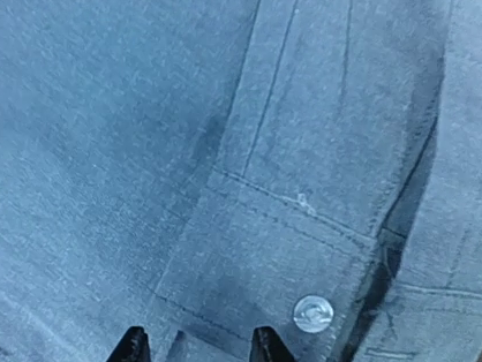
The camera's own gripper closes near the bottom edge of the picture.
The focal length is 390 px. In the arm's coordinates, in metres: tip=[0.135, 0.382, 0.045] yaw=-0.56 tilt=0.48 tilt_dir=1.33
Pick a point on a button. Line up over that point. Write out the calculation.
Button: at (316, 314)
Going straight down, the gripper lands at: (214, 308)
Gap right in the picture ~ 0.034 m
Gap up in the picture ~ -0.002 m
Picture right, in the arm's axes = (cos(yaw), sin(yaw)) = (cos(-0.56), sin(-0.56)) = (0.847, -0.531)
Picture up, in the arm's axes = (-sin(yaw), cos(yaw)) = (0.531, 0.847)
Move = gap right * picture right + gap up * picture up = 0.034 * (0.847, -0.531) + (-0.002) * (0.531, 0.847) = (0.028, -0.020) m
New position = tip + move = (0.135, 0.382) + (0.028, -0.020) = (0.163, 0.362) m
Length of the move = sqrt(0.028**2 + (-0.020)**2) = 0.034 m
Lined up before moving (within 0.02 m)? 0.034 >= 0.02, so no
